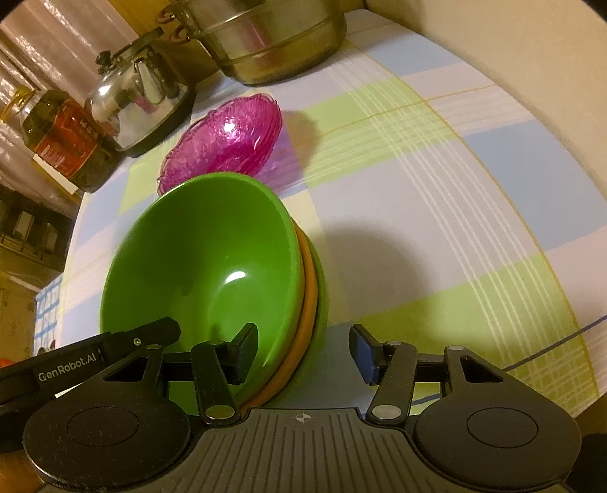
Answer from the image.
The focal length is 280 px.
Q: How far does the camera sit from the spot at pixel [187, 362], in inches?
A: Its depth is about 3.4 inches.
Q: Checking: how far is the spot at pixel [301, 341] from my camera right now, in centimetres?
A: The camera is 11.8 centimetres from the spot at pixel [301, 341].
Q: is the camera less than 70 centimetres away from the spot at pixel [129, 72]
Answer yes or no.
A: yes
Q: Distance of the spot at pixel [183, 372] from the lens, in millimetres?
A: Roughly 85 millimetres from the viewpoint.
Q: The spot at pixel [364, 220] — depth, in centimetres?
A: The camera is 25.7 centimetres from the spot at pixel [364, 220].
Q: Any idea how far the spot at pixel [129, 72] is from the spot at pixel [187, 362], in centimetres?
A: They're about 57.1 centimetres apart.
